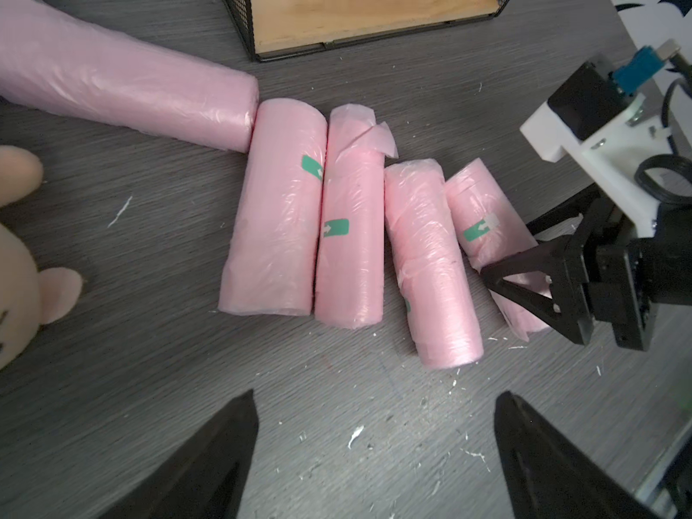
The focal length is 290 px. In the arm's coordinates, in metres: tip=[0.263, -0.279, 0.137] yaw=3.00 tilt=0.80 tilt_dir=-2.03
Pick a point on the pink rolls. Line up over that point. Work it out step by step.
Pink rolls: pixel (347, 225)
Where the gripper would land: (318, 374)
Offset right in the picture ~ 0.008 m
Offset up in the picture ~ 0.090 m
Picture right, in the arm's axes = (cos(yaw), sin(yaw)) = (cos(3.00), sin(3.00)) = (-0.990, 0.141)
Picture up, in the arm's axes = (-sin(yaw), cos(yaw)) = (-0.141, -0.990)
Move = offset right * picture right + offset up * picture up = 0.008 * (-0.990, 0.141) + 0.090 * (-0.141, -0.990) = (-0.021, -0.088) m
New position = tip + move = (0.263, -0.279) + (-0.021, -0.088) = (0.242, -0.367) m
Distance to move = sqrt((-0.021)**2 + (-0.088)**2) = 0.090 m
Lined up already (within 0.02 m)? 0.090 >= 0.02, so no
